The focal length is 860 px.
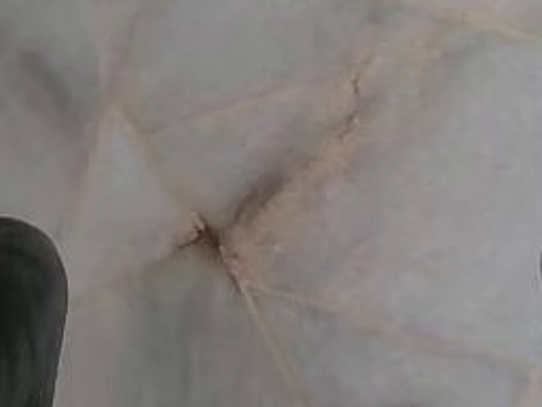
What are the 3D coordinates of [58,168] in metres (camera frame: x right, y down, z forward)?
(-0.170, -0.028, 0.688)

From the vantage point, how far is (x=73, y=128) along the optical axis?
69.0 centimetres

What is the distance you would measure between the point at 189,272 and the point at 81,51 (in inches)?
7.94

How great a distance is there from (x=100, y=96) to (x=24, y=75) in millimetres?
73

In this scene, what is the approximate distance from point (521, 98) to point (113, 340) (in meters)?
0.347

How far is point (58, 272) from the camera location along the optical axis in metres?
0.099

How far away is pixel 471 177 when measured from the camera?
61.4 cm

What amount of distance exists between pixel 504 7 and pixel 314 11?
0.444ft

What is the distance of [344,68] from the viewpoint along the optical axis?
0.646 meters

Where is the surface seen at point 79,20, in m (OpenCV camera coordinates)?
(-0.155, -0.148, 0.703)

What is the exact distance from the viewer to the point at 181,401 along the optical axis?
0.637 metres

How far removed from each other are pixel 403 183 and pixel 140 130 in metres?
0.207

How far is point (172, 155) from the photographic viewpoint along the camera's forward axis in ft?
2.187

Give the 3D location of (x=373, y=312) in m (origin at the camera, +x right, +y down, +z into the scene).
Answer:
(0.073, 0.078, 0.615)

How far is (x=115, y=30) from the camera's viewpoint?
0.693m

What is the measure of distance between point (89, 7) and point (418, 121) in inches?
11.01

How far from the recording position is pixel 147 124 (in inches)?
26.59

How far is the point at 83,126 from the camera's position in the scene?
688mm
